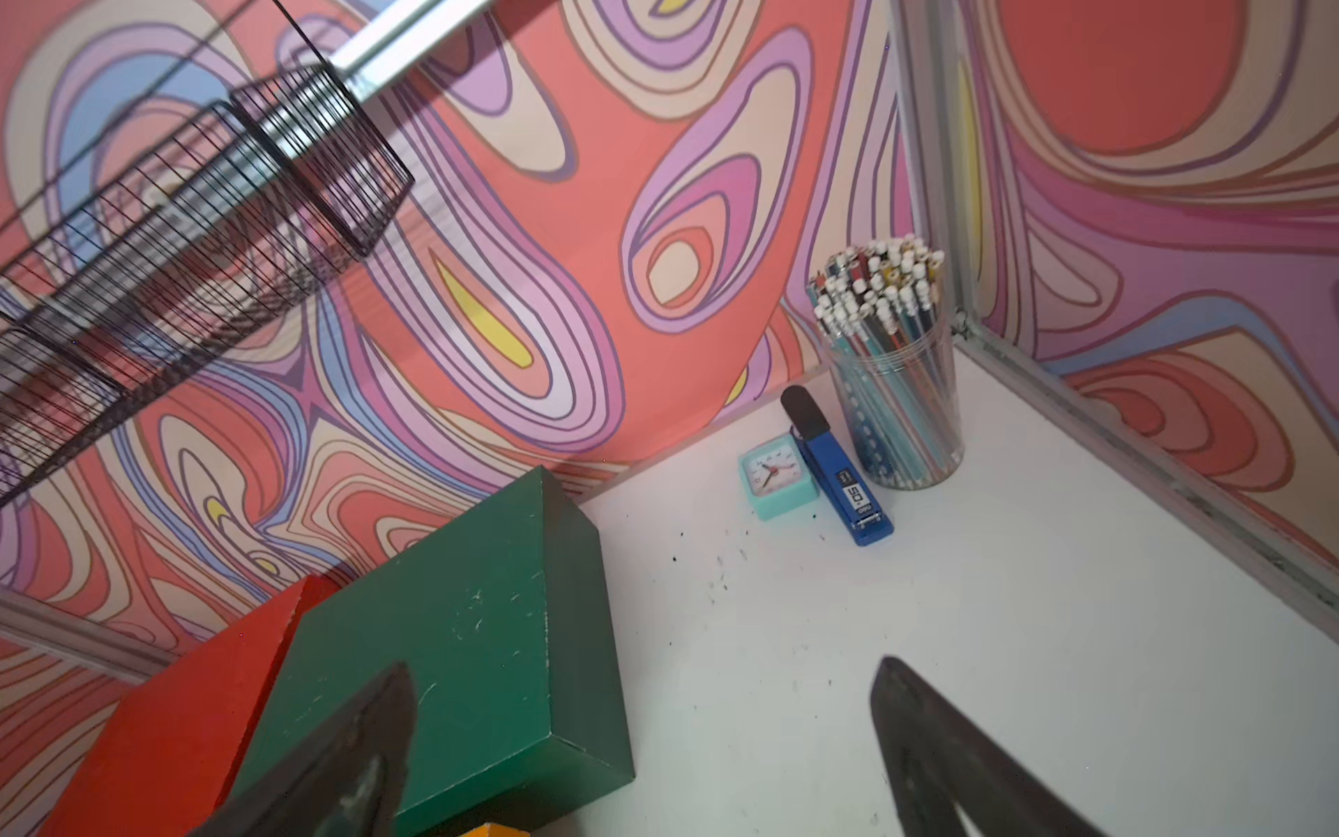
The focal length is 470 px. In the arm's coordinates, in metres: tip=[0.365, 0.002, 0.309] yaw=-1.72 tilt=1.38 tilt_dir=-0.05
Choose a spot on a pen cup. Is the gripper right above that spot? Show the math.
Pen cup: pixel (895, 388)
Going straight down, the gripper lands: below the image
Gap right in the image ≈ 0.116 m
Gap up in the image ≈ 0.240 m
Image right, in the arm's axes = (cos(yaw), sin(yaw)) = (cos(-1.72), sin(-1.72)) = (-0.149, -0.989)
Image up, in the arm's axes = (-sin(yaw), cos(yaw)) = (0.989, -0.149)
Move = gap right × image right + gap up × image up = 0.116 × (-0.149, -0.989) + 0.240 × (0.989, -0.149) = (0.220, -0.150) m
New position = tip + move = (0.365, 0.002) + (0.220, -0.150) = (0.585, -0.148) m
Distance to move = √(0.220² + (-0.150)²) = 0.266 m
Lined up (within 0.02 m)? 0.266 ≥ 0.02, so no
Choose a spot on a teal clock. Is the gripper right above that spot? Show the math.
Teal clock: pixel (774, 472)
Going straight down, the gripper lands: below the image
Gap right in the image ≈ 0.005 m
Gap up in the image ≈ 0.288 m
Image right, in the arm's axes = (cos(yaw), sin(yaw)) = (cos(-1.72), sin(-1.72)) = (-0.149, -0.989)
Image up, in the arm's axes = (-sin(yaw), cos(yaw)) = (0.989, -0.149)
Move = gap right × image right + gap up × image up = 0.005 × (-0.149, -0.989) + 0.288 × (0.989, -0.149) = (0.284, -0.048) m
New position = tip + move = (0.365, 0.002) + (0.284, -0.048) = (0.649, -0.046) m
Distance to move = √(0.284² + (-0.048)²) = 0.288 m
Lined up (within 0.02 m)? 0.288 ≥ 0.02, so no
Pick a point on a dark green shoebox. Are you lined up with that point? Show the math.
Dark green shoebox: pixel (485, 605)
Going straight down, the gripper lands: below the image
Gap right in the image ≈ -0.247 m
Gap up in the image ≈ 0.176 m
Image right, in the arm's axes = (cos(yaw), sin(yaw)) = (cos(-1.72), sin(-1.72)) = (-0.149, -0.989)
Image up, in the arm's axes = (-sin(yaw), cos(yaw)) = (0.989, -0.149)
Move = gap right × image right + gap up × image up = -0.247 × (-0.149, -0.989) + 0.176 × (0.989, -0.149) = (0.211, 0.218) m
New position = tip + move = (0.365, 0.002) + (0.211, 0.218) = (0.576, 0.220) m
Distance to move = √(0.211² + 0.218²) = 0.303 m
Lined up (within 0.02 m)? 0.303 ≥ 0.02, so no
